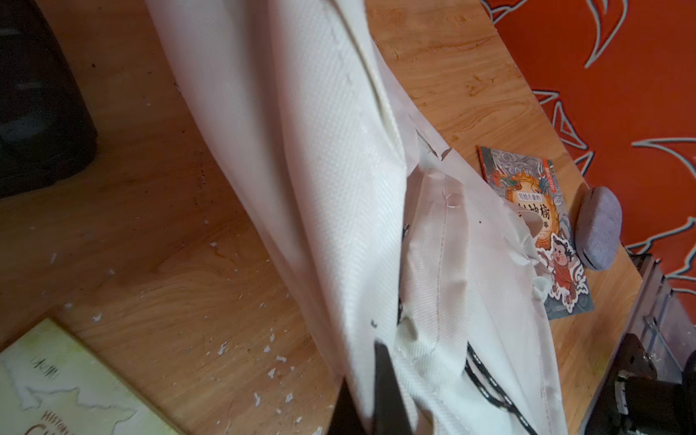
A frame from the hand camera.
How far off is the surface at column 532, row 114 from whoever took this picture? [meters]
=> That's 0.484 meters.
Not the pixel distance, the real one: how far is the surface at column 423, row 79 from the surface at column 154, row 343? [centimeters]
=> Somewhere around 40.9 centimeters.
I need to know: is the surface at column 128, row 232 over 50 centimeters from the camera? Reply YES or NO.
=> NO
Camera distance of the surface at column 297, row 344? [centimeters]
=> The surface at column 297, row 344 sits about 24.3 centimeters away.
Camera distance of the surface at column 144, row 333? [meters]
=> Close to 0.209 meters.
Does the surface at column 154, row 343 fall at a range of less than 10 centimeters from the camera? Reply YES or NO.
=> NO
